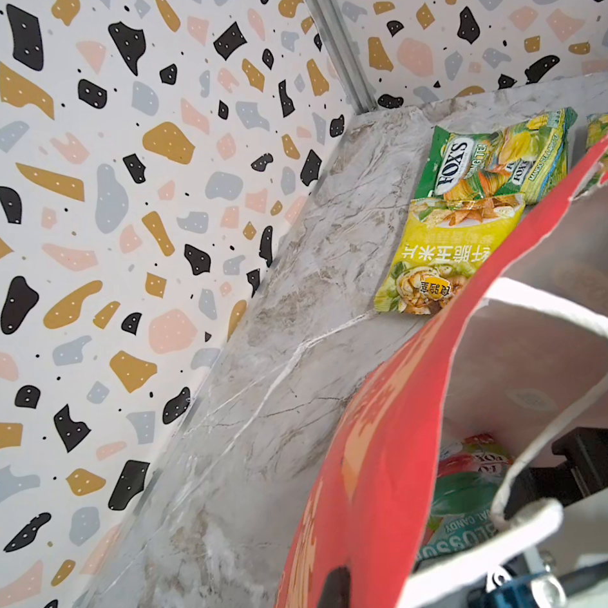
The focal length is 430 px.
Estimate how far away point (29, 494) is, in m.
0.433
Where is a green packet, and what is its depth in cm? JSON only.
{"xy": [478, 165], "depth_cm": 49.4}
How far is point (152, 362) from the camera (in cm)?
52.2
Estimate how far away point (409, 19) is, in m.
0.633
